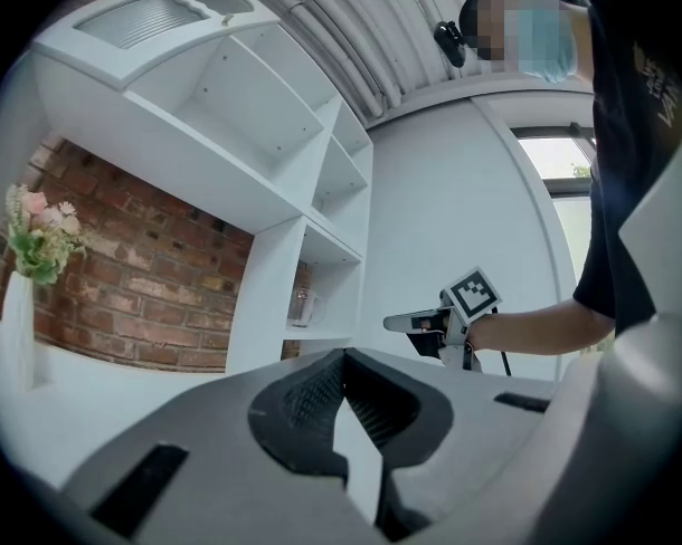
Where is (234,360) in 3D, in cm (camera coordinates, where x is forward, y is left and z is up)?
(36.8, 27.4, -22.9)

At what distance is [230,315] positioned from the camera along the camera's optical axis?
0.49 meters

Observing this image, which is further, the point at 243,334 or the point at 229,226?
the point at 229,226

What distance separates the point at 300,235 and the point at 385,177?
3.324 ft

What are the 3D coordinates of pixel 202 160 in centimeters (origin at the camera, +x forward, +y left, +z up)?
(20.7, 23.7, 19.0)

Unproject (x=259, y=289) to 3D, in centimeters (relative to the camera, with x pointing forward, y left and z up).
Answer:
(37.4, 19.0, -4.2)

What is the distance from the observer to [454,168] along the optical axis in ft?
2.58

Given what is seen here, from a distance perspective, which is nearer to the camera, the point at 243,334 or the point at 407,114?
the point at 243,334

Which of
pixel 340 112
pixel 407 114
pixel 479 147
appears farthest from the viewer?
pixel 407 114

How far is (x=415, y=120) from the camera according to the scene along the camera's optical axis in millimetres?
1079

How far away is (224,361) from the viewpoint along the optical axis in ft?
1.48

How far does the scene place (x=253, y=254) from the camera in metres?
0.45

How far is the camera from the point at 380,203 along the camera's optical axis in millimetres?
1022

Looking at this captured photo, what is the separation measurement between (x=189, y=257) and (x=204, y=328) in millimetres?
216

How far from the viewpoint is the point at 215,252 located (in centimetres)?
45.3

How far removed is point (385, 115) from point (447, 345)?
1.60 meters

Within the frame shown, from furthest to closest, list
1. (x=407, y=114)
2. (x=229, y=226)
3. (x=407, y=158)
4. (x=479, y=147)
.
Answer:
(x=407, y=114) → (x=407, y=158) → (x=479, y=147) → (x=229, y=226)

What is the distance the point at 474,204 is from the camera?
0.68 meters

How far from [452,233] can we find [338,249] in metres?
0.61

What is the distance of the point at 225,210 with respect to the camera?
365 mm

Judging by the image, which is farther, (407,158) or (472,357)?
(407,158)

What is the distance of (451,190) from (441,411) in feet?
3.45

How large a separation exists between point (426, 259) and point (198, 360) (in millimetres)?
975
